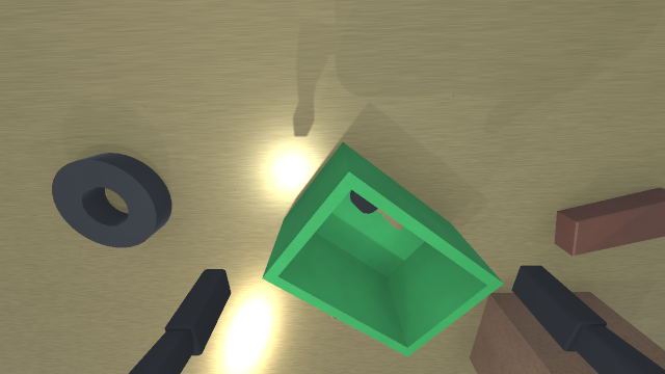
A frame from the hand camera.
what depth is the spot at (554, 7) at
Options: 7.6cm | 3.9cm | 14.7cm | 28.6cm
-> 14.7cm
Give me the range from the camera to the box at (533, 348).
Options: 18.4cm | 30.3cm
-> 18.4cm
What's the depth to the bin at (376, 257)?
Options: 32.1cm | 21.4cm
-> 21.4cm
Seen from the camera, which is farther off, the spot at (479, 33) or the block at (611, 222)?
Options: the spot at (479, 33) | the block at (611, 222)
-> the block at (611, 222)
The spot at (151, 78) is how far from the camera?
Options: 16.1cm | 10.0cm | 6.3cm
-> 16.1cm
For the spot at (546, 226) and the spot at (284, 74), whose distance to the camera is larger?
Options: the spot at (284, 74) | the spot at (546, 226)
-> the spot at (546, 226)
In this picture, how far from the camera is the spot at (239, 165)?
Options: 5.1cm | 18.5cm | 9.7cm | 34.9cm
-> 18.5cm
